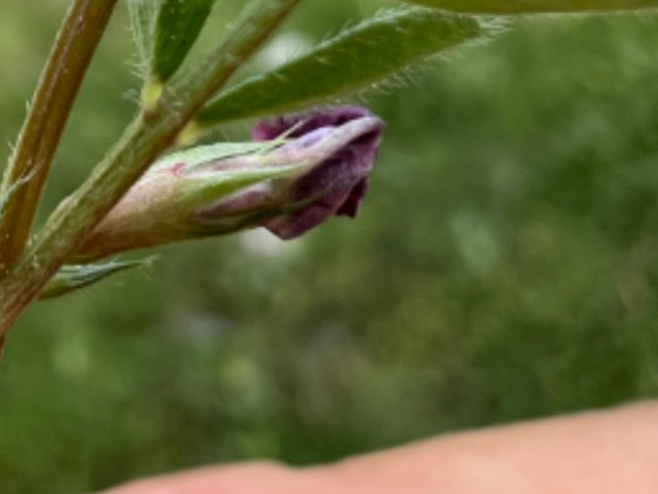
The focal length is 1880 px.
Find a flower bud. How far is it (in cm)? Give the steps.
Position in the image: (249, 184)
Edges: (78, 256), (380, 138)
Apparent span = sqrt((380 - 78)^2 + (256 - 138)^2) = 324 px
True span: about 1.3 cm
Distance = focal length * true span / apparent span = 1880 * 1.3 / 324 = 7.5 cm
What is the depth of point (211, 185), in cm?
7.3
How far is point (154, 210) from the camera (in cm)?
7.4
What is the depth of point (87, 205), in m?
0.073
